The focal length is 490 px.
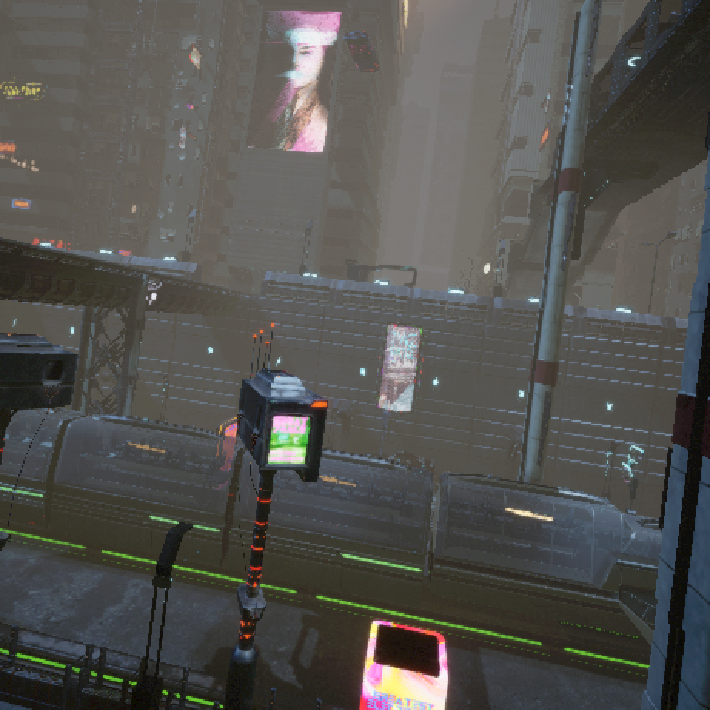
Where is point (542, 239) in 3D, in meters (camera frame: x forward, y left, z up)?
(36.55, -14.00, 8.76)

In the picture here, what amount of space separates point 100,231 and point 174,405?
85.9 feet

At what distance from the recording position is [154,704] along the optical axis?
1115cm

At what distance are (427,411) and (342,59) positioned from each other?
121 feet

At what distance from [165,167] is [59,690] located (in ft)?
165

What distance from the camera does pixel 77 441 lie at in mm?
22850

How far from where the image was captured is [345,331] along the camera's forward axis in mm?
37770

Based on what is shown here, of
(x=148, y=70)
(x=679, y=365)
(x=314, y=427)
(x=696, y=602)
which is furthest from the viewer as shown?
(x=148, y=70)

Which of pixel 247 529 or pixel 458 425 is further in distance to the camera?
pixel 458 425

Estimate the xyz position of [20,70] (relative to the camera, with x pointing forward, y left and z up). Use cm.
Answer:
(5013, 3605, 3081)

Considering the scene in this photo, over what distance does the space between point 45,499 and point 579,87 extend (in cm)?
3058

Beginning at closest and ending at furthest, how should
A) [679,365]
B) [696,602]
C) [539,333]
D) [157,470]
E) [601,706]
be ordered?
1. [696,602]
2. [601,706]
3. [157,470]
4. [539,333]
5. [679,365]

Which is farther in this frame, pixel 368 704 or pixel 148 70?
pixel 148 70

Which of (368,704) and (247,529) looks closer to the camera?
(368,704)

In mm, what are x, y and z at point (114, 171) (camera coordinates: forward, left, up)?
(50596, 25632, 19657)

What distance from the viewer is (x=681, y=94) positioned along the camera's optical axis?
55.0ft

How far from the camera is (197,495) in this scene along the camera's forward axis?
2383 cm

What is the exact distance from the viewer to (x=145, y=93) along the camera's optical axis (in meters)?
51.7

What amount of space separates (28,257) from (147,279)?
8933mm

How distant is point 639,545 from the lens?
21.4 metres

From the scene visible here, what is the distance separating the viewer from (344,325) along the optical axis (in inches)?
1478

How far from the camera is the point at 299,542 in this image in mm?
20599

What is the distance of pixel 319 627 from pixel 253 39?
5651cm
